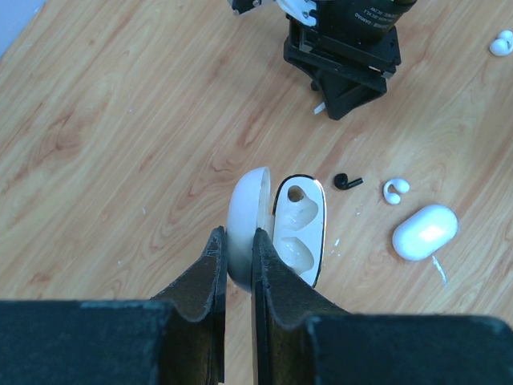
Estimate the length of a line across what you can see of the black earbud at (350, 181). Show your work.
Real size ~ 3.1 cm
Edge pixels: (333, 181), (362, 181)
Size in the image = 362 - 333 = 29 px
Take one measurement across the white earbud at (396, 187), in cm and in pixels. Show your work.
Real size ~ 2.7 cm
Edge pixels: (386, 200), (403, 179)
Size in the image = sqrt((403 - 386)**2 + (200 - 179)**2) = 27 px
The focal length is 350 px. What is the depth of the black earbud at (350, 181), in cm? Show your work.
Depth = focal length * real size / size in the image = 350 * 3.1 / 29 = 37.4 cm
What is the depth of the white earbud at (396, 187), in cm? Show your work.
Depth = focal length * real size / size in the image = 350 * 2.7 / 27 = 35.0 cm
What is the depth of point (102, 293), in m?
0.390
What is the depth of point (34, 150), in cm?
43.1
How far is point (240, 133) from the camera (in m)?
0.403
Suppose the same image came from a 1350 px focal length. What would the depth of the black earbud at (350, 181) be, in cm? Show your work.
Depth = focal length * real size / size in the image = 1350 * 3.1 / 29 = 144.3 cm
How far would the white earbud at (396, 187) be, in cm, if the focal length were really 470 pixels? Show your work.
Depth = focal length * real size / size in the image = 470 * 2.7 / 27 = 47.0 cm
